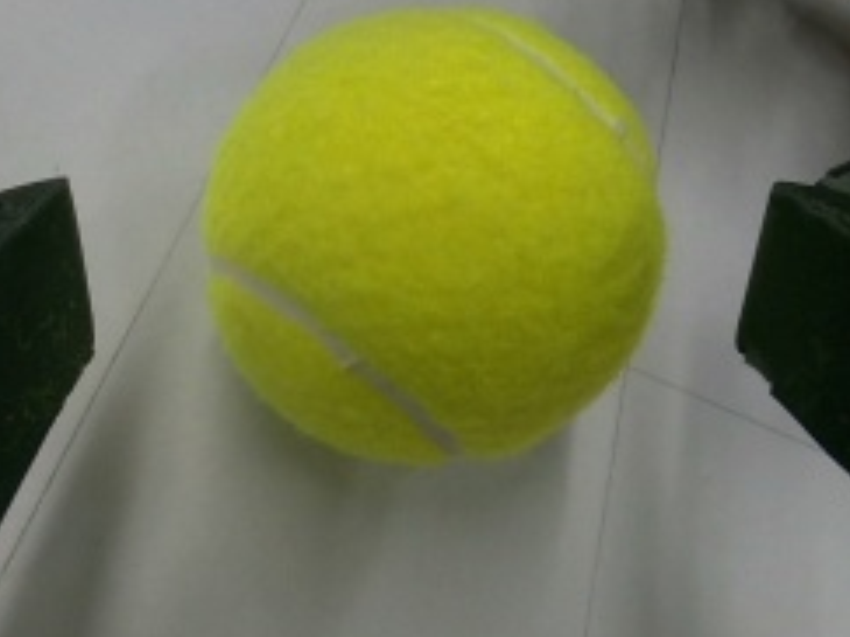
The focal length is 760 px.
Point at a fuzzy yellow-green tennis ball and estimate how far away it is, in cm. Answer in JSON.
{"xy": [435, 232], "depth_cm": 8.0}
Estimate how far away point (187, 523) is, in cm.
11.7
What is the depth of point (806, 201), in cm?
8.4
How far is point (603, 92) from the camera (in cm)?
8.2
